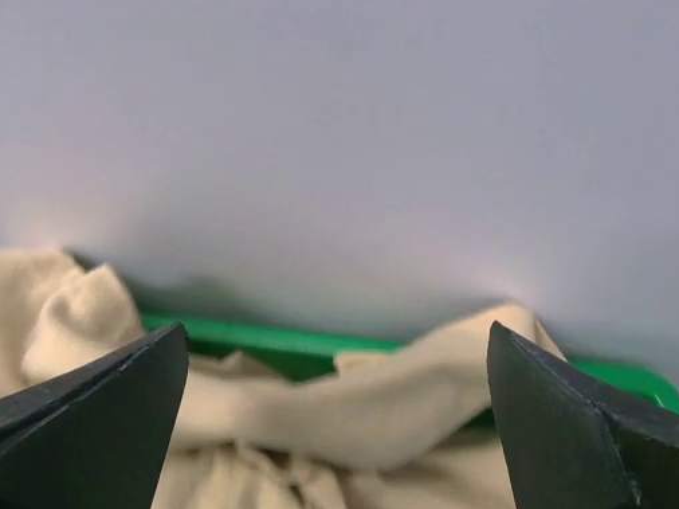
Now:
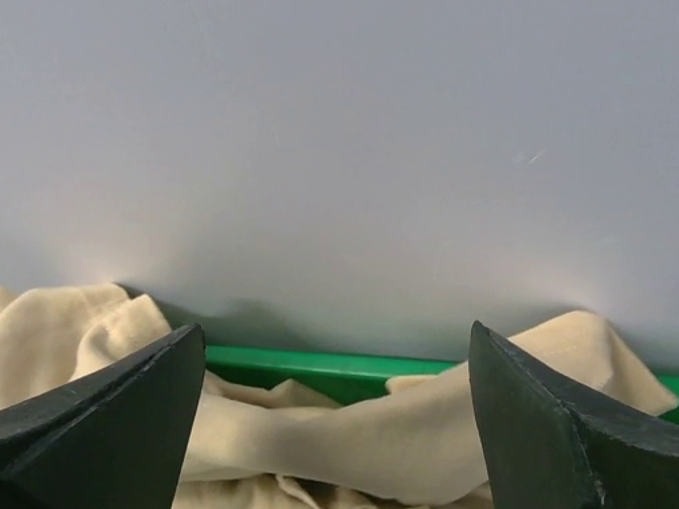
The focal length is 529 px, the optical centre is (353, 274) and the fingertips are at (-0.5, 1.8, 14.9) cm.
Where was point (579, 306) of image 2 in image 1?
[509, 299]
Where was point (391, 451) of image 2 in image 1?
[352, 425]
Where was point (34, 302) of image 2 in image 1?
out of view
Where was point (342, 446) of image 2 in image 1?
[307, 419]
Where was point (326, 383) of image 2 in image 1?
[274, 356]
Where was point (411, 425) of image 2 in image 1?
[370, 402]
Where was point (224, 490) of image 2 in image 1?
[187, 458]
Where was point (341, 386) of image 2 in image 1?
[288, 359]
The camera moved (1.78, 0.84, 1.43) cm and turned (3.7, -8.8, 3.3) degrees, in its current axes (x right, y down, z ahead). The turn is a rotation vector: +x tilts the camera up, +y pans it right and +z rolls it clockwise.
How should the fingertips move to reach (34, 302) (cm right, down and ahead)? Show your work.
Same point in image 1: out of view, so can't triangulate
Depth by eye ≈ 26.0 cm
Right of the camera ≈ -15.9 cm
Down from the camera ≈ 1.4 cm
Offset = (right, down, depth) − fingertips = (-15.9, 1.4, 26.0) − (-0.5, 1.8, 14.9) = (-15.4, -0.4, 11.1) cm
Between the fingers? no
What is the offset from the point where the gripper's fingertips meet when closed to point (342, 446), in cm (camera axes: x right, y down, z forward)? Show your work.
Same point in image 1: (307, 419)
Lens distortion: small
With the camera's turn undone = (307, 419) rotated by (-3.7, 8.8, -3.3) degrees = (398, 457)
Disparity in x = 398 − 342 = 56 px
Pixels from centre = 398 − 353 = 45 px
Depth = (focal length × move right − pixels from centre × move ahead) / disparity = (529 × 1.78 − 45 × 1.43) / 56 = (941.62 − 64.35) / 56 = 877.27 / 56 = 15.7 cm
Right of the camera = (x − centre x) × depth / focal length = (342 − 353) × 15.7 / 529 = -0.3 cm
Down from the camera = (y − centre y) × depth / focal length = (446 − 274) × 15.7 / 529 = 5.1 cm
Offset = (right, down, depth) − fingertips = (-0.3, 5.1, 15.7) − (-0.5, 1.8, 14.9) = (0.2, 3.3, 0.8) cm
Between the fingers? no
